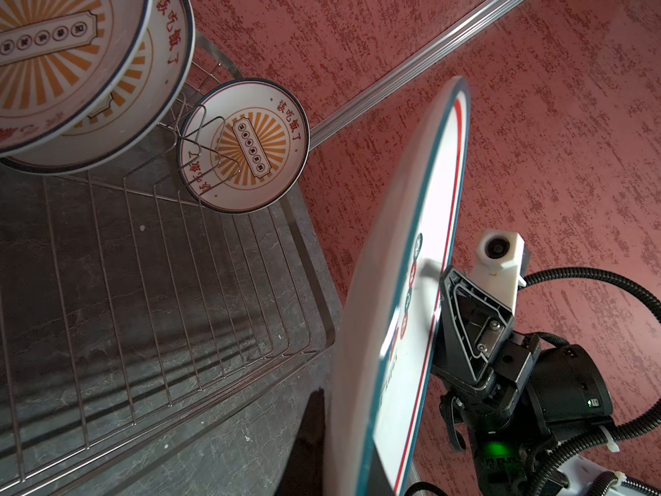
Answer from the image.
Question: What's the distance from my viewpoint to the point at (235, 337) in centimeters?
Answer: 35.3 centimeters

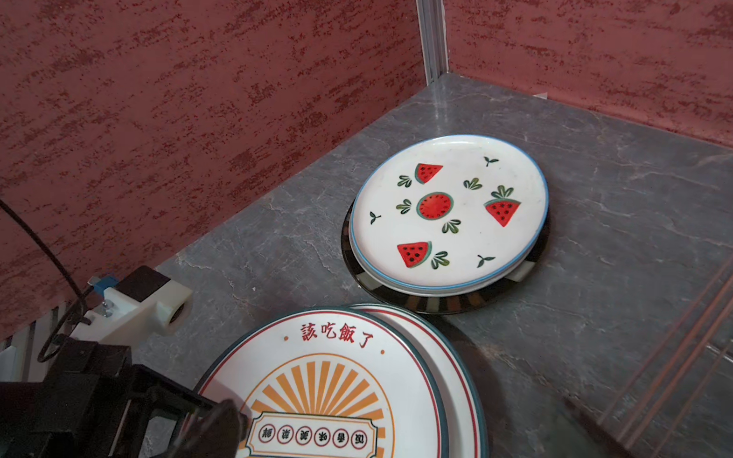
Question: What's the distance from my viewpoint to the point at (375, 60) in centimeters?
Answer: 58.6 centimeters

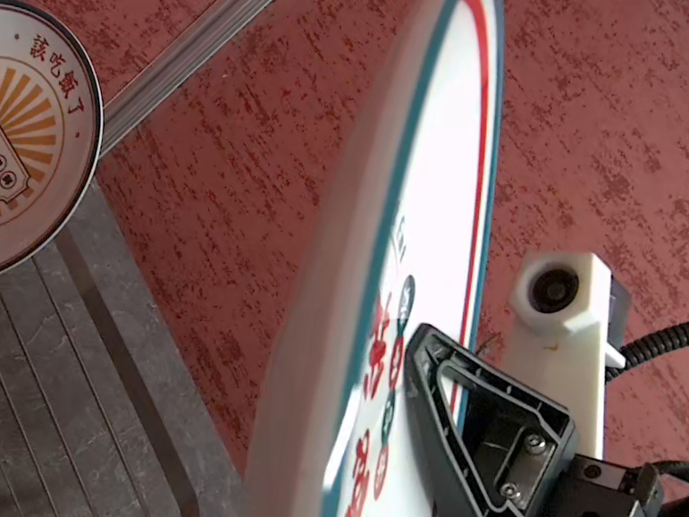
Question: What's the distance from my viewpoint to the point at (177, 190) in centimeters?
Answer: 79.2 centimeters

